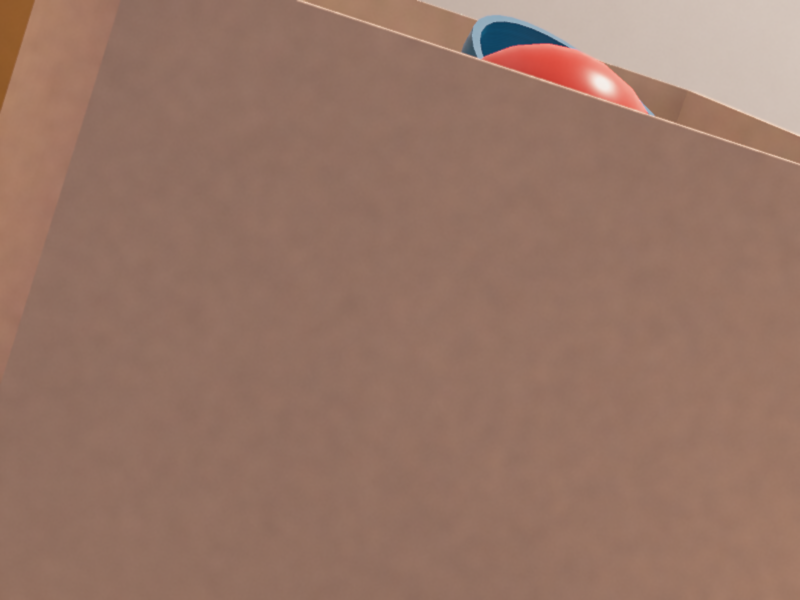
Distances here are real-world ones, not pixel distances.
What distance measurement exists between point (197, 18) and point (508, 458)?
0.419ft

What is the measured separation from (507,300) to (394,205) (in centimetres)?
3.6

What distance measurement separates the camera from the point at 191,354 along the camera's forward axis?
0.544 m

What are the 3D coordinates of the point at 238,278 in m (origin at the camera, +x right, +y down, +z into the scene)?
(-0.037, -0.005, 0.542)

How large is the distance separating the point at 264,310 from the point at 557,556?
0.310 feet

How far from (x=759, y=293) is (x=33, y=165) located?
0.203m

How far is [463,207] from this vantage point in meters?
0.548

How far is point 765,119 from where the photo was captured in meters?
3.432

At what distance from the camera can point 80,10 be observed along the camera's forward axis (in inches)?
25.16

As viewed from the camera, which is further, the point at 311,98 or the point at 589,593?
the point at 589,593

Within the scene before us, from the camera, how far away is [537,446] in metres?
0.563

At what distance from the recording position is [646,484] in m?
0.570

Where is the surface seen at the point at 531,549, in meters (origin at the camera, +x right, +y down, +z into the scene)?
(0.032, 0.060, 0.568)

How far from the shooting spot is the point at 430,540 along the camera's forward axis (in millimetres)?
563

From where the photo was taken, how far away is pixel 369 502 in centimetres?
55.9

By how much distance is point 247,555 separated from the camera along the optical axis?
21.89 inches

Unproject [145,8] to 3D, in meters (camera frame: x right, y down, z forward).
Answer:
(-0.057, -0.065, 0.526)

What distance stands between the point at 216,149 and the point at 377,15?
0.387 metres

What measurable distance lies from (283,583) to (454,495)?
46 mm
